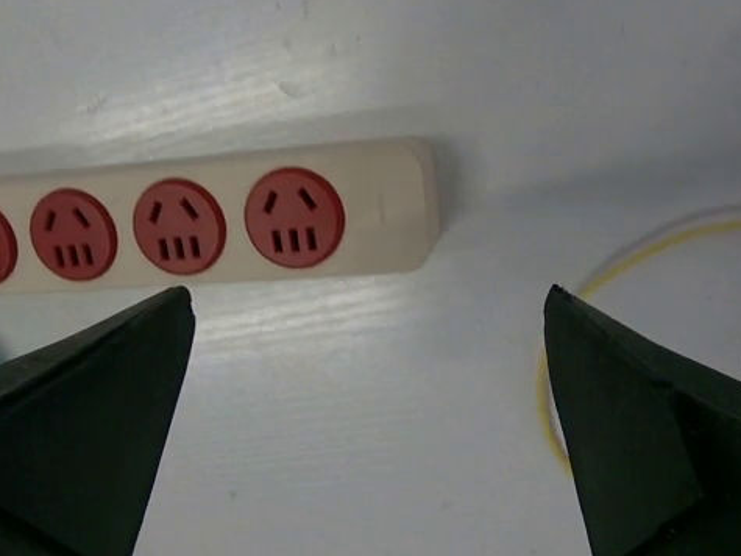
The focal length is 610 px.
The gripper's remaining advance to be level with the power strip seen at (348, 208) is 6.0 centimetres.
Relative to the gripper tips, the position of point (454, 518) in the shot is lower.
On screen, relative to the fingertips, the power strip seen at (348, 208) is higher.
